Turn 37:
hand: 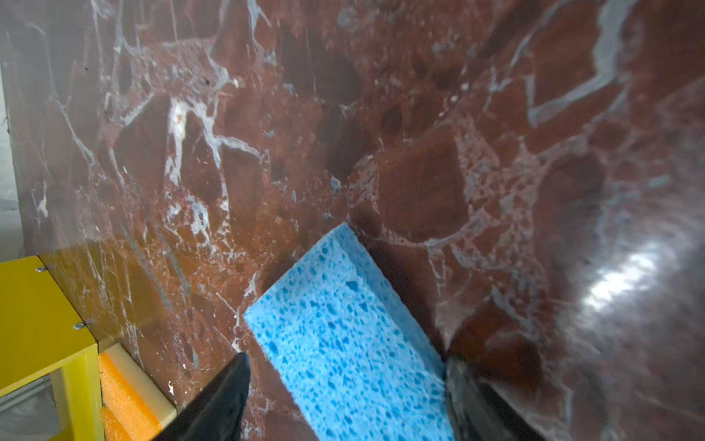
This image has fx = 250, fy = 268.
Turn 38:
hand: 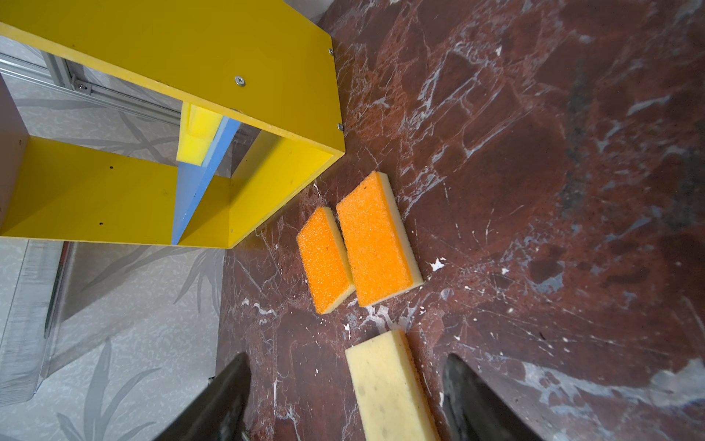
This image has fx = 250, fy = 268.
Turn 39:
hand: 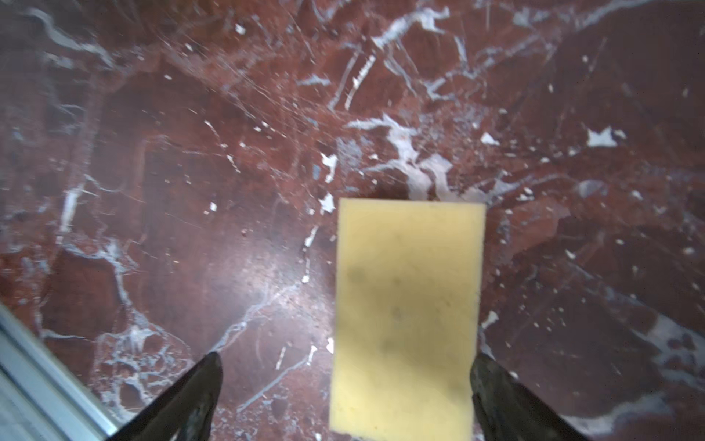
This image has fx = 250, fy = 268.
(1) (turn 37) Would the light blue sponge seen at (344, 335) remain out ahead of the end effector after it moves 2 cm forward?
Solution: nope
